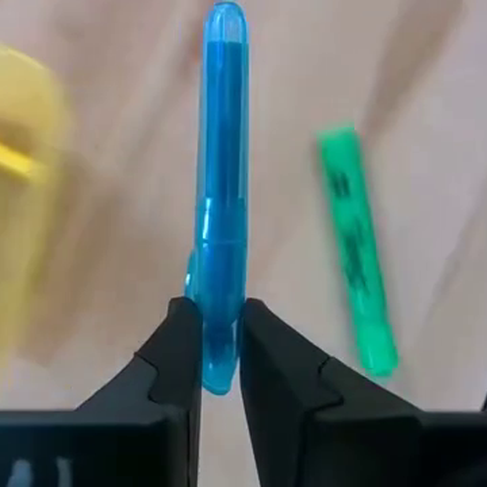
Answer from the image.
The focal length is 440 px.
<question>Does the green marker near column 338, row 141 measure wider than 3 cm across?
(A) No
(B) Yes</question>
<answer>A</answer>
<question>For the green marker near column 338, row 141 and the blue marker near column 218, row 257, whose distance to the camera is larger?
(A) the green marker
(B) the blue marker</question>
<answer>A</answer>
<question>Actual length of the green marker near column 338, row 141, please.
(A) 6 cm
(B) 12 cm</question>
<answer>B</answer>
